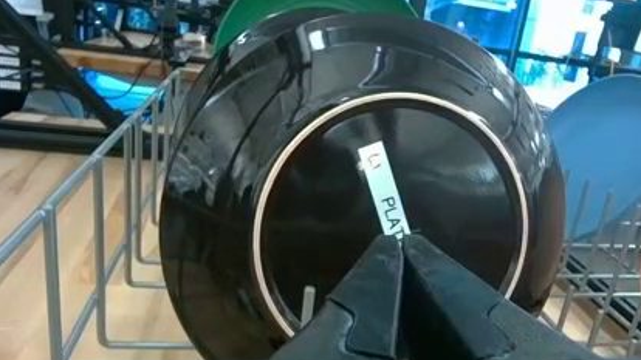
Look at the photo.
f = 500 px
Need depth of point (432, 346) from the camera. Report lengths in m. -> 0.08
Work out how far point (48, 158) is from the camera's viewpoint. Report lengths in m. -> 0.70
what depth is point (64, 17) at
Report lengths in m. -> 2.35
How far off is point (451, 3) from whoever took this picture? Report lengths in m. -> 4.77
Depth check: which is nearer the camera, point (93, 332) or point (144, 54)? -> point (93, 332)
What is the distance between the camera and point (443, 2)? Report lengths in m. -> 4.78
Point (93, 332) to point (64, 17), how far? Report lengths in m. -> 2.37
